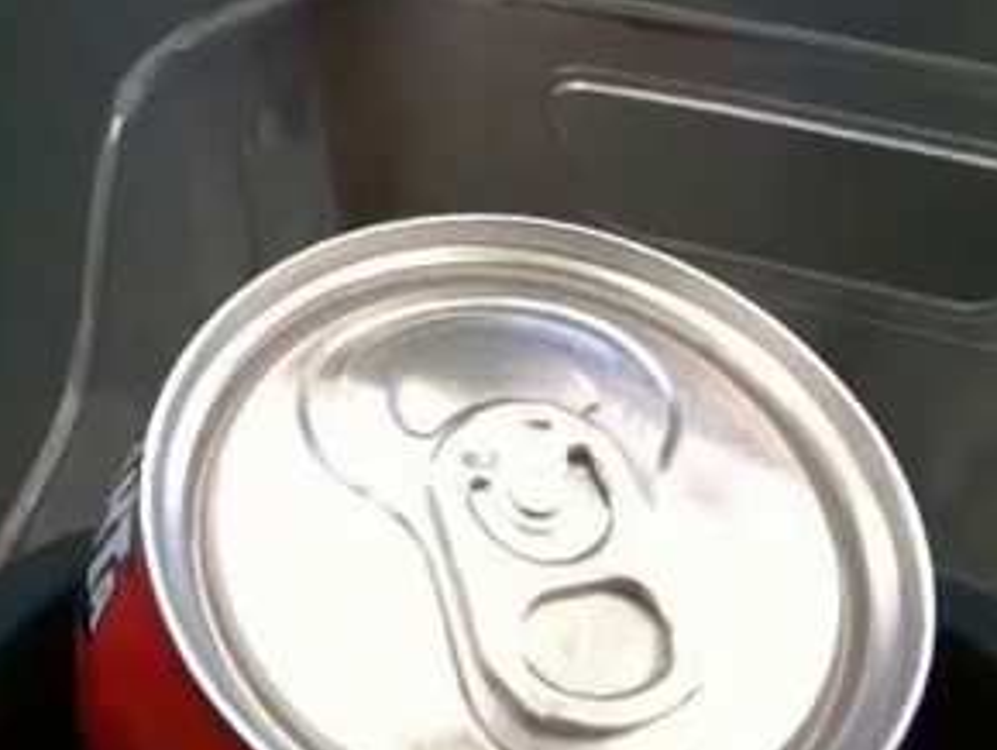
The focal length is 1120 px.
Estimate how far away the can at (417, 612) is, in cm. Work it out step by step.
Physical size ≈ 6.2 cm
Endpoints: (87, 612), (933, 612)
Size in the image = 933 - 87 = 846 px
Depth = focal length · physical size / size in the image = 1120 · 6.2 / 846 = 8.2 cm
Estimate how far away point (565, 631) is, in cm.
7.7
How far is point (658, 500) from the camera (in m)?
0.084
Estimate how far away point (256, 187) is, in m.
0.266
